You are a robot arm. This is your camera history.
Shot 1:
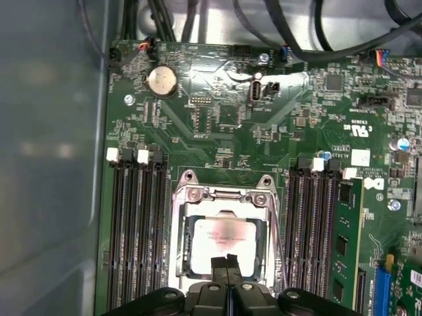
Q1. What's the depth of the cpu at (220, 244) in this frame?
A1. The cpu at (220, 244) sits about 18.0 centimeters away.

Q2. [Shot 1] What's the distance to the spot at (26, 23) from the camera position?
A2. The depth is 10.9 centimeters.

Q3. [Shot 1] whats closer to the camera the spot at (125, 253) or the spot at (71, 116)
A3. Looks like the spot at (71, 116).

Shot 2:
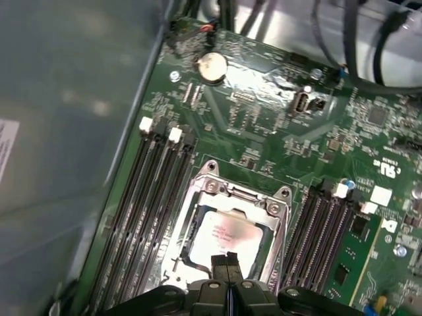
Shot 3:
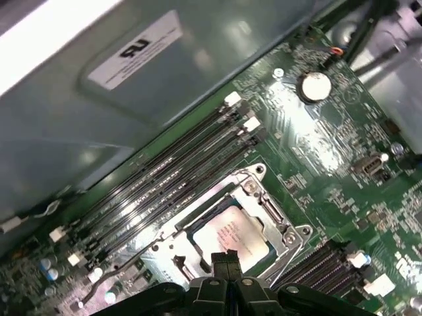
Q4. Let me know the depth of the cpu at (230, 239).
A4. Depth: 18.1 centimeters.

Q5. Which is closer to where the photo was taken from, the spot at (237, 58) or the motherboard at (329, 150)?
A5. Looks like the spot at (237, 58).

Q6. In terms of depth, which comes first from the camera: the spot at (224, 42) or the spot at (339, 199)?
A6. The spot at (224, 42) is nearer the lens.

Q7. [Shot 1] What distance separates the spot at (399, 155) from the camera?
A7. Somewhere near 18.3 centimeters.

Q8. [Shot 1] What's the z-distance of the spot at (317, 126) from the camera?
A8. The spot at (317, 126) sits about 18.7 centimeters away.

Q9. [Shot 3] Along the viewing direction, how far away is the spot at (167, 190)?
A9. Its depth is about 18.7 centimeters.

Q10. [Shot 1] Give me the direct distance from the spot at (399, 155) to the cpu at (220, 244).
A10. ~14.0 centimeters

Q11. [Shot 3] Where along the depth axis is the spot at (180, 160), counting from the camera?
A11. The spot at (180, 160) sits about 18.6 centimeters away.

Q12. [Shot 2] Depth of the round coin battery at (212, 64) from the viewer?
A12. Close to 18.1 centimeters.

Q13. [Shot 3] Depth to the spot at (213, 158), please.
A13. About 18.6 centimeters from the camera.

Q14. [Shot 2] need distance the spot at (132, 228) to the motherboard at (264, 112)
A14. Straight line: 12.6 centimeters.

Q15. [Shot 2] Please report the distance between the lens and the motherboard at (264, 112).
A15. 18.7 centimeters.

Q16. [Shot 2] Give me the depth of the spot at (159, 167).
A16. I'd say 18.5 centimeters.

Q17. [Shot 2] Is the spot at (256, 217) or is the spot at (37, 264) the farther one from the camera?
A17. The spot at (256, 217) is the more distant one.

